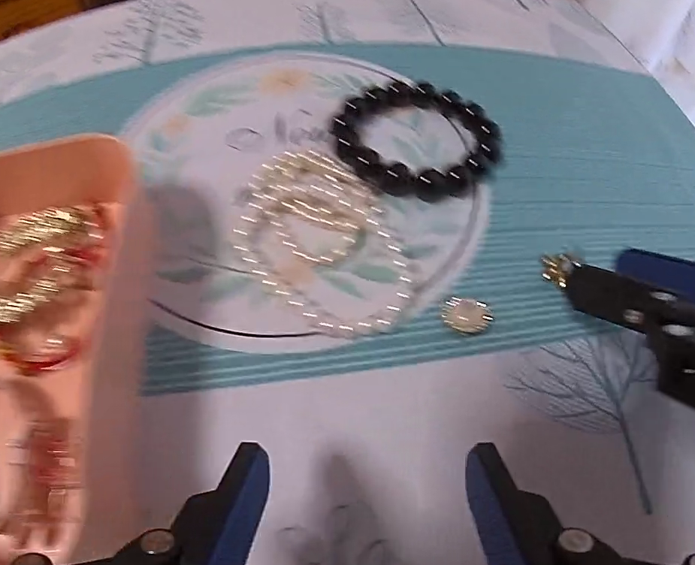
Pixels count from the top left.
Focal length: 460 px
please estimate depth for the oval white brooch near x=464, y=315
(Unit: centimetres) 18.5 cm.
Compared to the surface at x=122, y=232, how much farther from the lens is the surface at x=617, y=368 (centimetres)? 3.1 cm.
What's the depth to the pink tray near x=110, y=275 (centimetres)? 14.1 cm.
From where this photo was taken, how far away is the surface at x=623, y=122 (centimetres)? 27.9 cm.
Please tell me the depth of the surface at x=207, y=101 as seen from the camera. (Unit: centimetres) 25.3 cm.
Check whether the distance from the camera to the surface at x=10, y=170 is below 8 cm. No.
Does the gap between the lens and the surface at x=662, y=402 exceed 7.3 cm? Yes.
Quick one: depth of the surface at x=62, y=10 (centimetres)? 68.5 cm.
